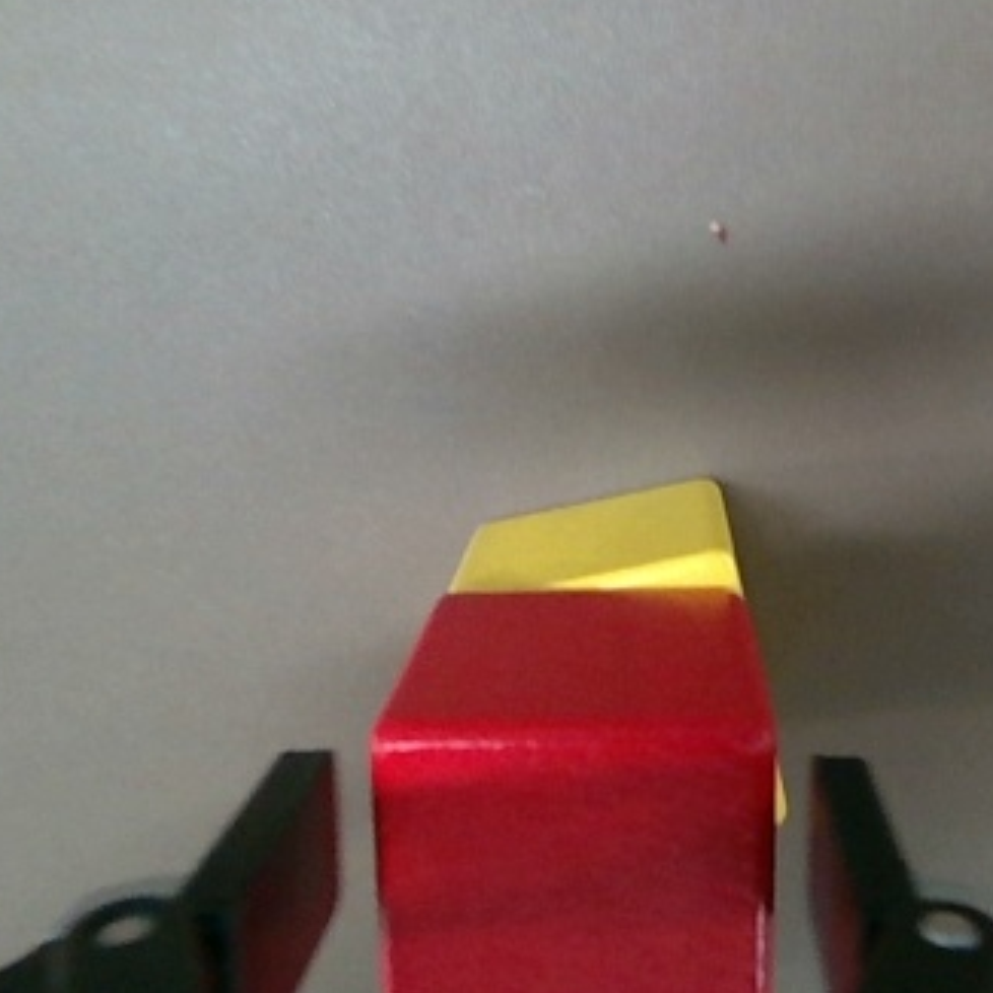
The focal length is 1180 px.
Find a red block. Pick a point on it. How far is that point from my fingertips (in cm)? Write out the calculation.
Where the fingertips would meet: at (572, 809), depth: about 16.4 cm
Red block: at (571, 744), depth: about 14.0 cm
Ahead = object depth - fingertip depth = 14.0 - 16.4 = -2.4 cm
Right of the fingertips: about 0.1 cm
Down from the fingertips: about -1.7 cm
Straight-line distance = sqrt(ahead^2 + right^2 + down^2) = sqrt((-2.4)^2 + 0.1^2 + (-1.7)^2) = 2.9 cm
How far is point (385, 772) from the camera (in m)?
0.140
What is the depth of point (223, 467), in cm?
24.2
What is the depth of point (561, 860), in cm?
14.2
